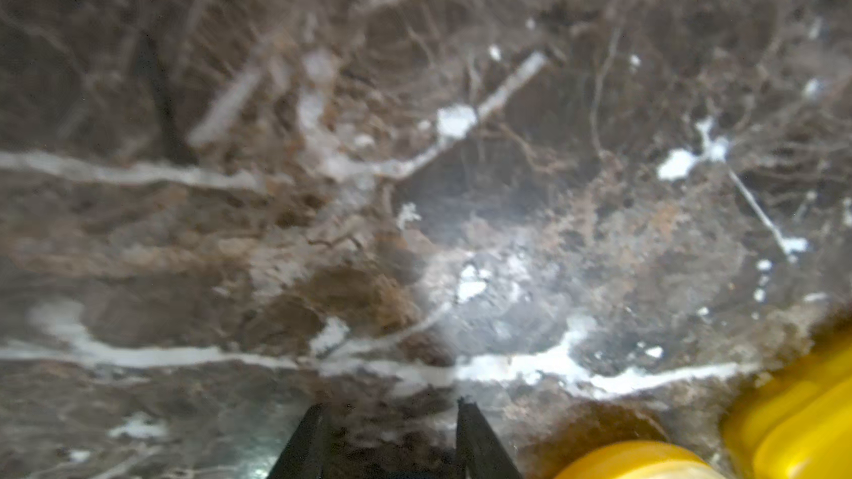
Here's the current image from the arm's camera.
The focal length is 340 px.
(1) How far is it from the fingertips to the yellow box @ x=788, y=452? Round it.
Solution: 0.13 meters.
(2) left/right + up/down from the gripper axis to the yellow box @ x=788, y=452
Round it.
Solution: 0.13 meters right and 0.02 meters down.
